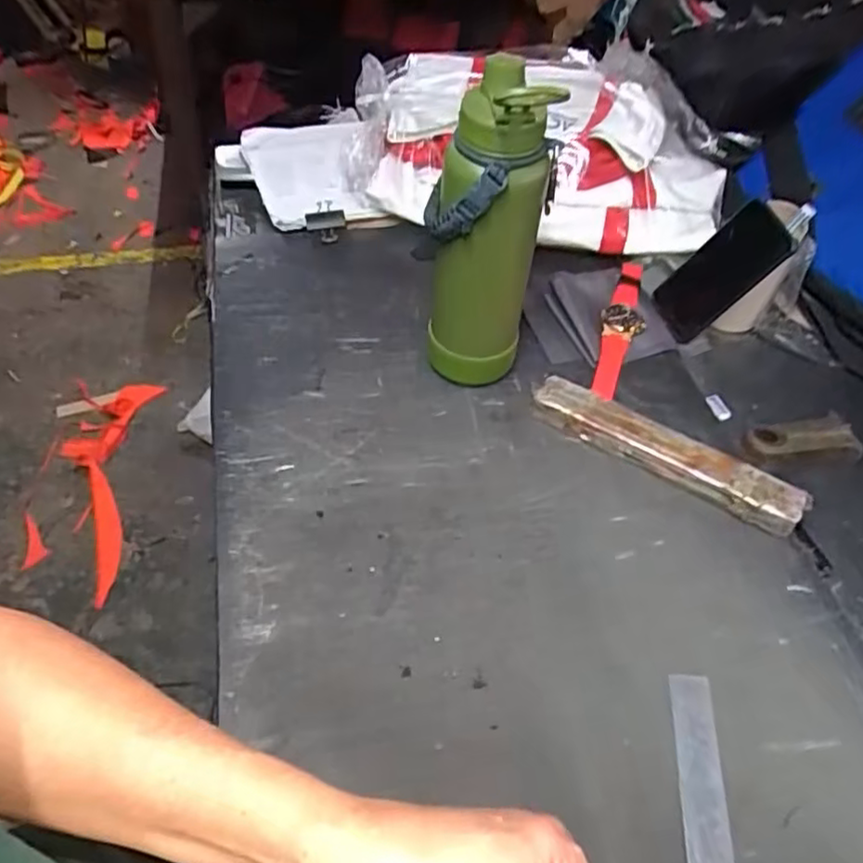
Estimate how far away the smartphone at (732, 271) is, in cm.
75.3
